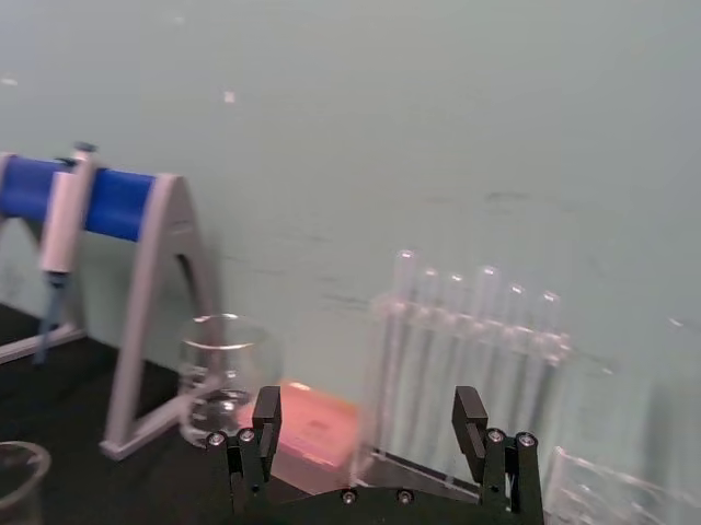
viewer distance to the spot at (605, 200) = 33.5 centimetres
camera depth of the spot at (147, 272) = 40.7 centimetres
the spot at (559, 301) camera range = 36.1 centimetres
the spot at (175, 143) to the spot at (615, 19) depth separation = 21.1 centimetres
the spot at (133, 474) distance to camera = 39.6 centimetres
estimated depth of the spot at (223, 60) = 47.2 centimetres
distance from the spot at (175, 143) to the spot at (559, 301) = 45.6 centimetres
